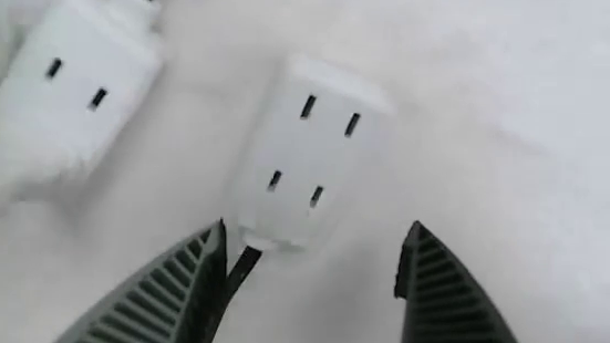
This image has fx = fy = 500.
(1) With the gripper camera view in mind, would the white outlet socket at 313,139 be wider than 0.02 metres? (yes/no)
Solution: yes
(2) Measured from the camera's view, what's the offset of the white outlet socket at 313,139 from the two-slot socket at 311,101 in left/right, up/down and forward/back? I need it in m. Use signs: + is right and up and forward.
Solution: (0.001, -0.010, 0.004)
